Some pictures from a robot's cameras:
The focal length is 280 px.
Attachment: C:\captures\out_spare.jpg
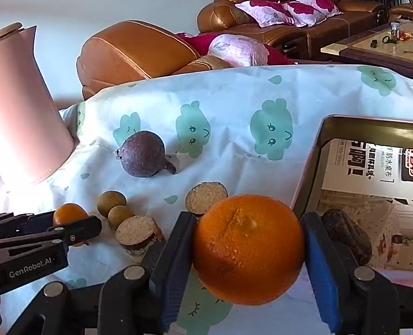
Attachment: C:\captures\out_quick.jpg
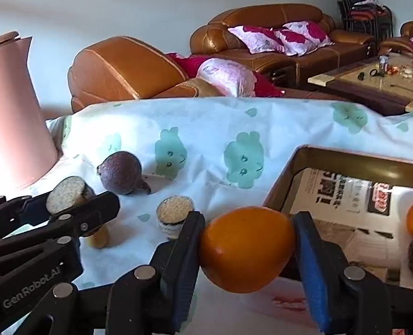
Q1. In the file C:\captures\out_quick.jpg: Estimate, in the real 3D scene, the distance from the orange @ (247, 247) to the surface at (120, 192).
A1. I'd say 225 millimetres.

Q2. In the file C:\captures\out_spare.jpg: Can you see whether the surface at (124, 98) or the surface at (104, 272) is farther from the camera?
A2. The surface at (124, 98) is the more distant one.

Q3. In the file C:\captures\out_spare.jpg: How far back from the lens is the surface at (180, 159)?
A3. About 310 millimetres from the camera.

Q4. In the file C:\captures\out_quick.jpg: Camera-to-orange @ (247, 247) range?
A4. About 99 millimetres.

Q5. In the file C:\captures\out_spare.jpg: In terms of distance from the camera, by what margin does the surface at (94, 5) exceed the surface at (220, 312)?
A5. By about 1682 millimetres.

